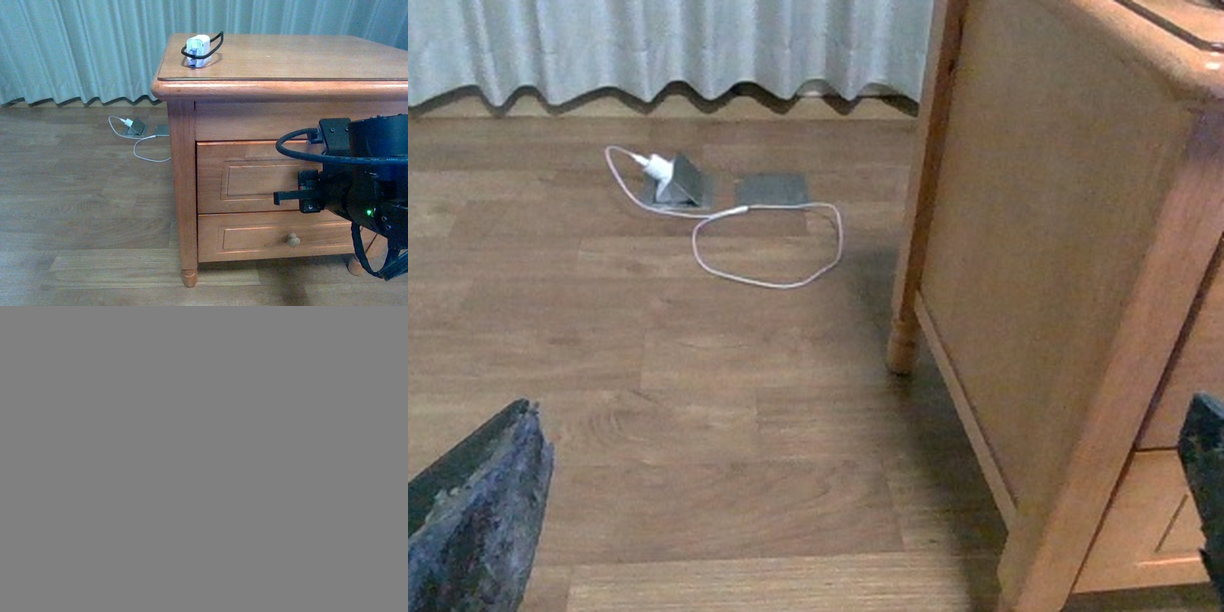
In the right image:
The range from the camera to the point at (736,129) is 1.552 m.
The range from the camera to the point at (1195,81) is 0.321 m.
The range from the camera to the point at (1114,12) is 0.373 m.
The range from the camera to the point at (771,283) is 1.102 m.
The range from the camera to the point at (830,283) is 1.112 m.
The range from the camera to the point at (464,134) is 1.455 m.
